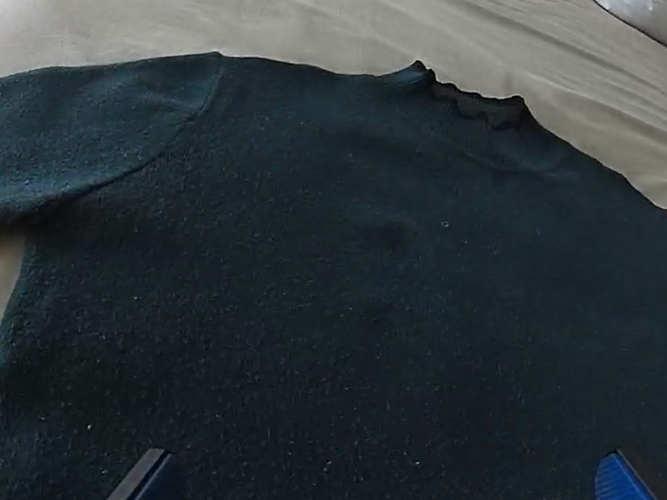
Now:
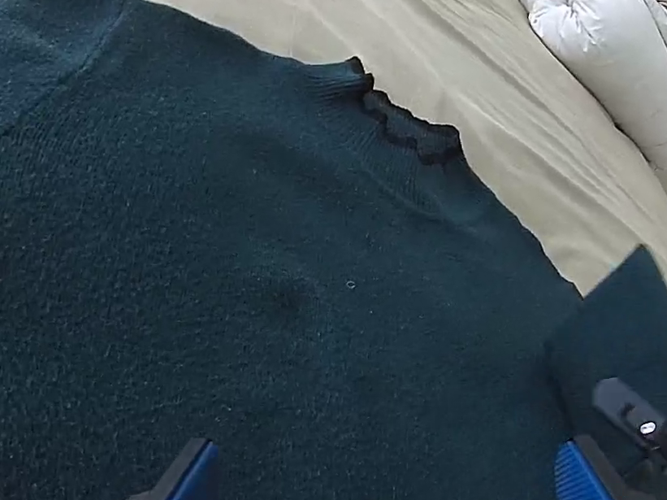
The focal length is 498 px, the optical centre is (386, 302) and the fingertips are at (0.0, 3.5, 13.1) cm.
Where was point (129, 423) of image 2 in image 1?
[273, 318]
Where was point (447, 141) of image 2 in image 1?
[516, 110]
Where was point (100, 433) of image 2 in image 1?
[252, 325]
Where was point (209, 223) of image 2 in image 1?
[320, 192]
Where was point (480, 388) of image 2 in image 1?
[578, 296]
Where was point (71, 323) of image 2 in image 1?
[225, 260]
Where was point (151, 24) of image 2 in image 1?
[245, 72]
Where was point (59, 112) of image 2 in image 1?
[194, 138]
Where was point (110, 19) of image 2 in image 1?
[213, 74]
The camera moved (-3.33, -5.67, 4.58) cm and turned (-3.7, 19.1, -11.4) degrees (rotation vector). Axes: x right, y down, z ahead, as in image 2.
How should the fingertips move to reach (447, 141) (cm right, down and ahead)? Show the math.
In image 1: (516, 110)
Lens distortion: too large to triangulate
Estimated depth ≈ 34.8 cm
Right of the camera ≈ 4.4 cm
Down from the camera ≈ -11.7 cm
Offset = (right, down, depth) − fingertips = (4.4, -11.7, 34.8) − (0.0, 3.5, 13.1) = (4.4, -15.2, 21.7) cm
Is that point where the fingertips would close? no
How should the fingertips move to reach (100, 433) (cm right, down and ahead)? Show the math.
In image 1: (252, 325)
Lens distortion: too large to triangulate
Estimated depth ≈ 12.2 cm
Right of the camera ≈ -8.2 cm
Down from the camera ≈ 3.7 cm
Offset = (right, down, depth) − fingertips = (-8.2, 3.7, 12.2) − (0.0, 3.5, 13.1) = (-8.2, 0.2, -0.9) cm
Is that point where the fingertips would close? no
